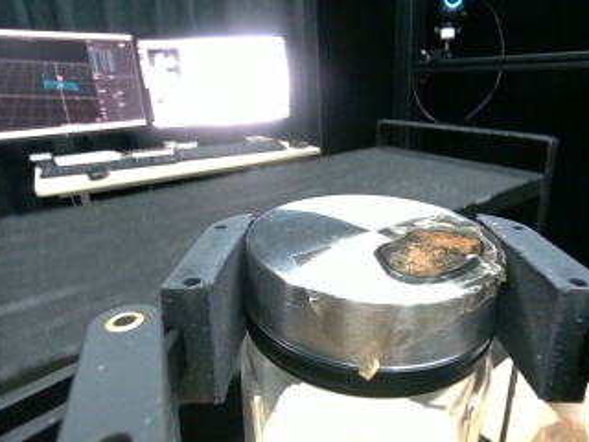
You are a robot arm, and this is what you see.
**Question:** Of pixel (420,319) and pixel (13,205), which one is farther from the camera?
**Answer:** That would be pixel (13,205).

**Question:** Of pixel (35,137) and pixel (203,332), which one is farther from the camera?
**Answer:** That would be pixel (35,137).

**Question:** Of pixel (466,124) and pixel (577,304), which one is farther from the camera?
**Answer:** That would be pixel (466,124).

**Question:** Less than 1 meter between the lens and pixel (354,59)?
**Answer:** no

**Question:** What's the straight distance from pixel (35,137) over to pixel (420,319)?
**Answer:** That's roughly 1.93 meters.

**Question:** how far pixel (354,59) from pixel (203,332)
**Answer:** About 1.39 meters.

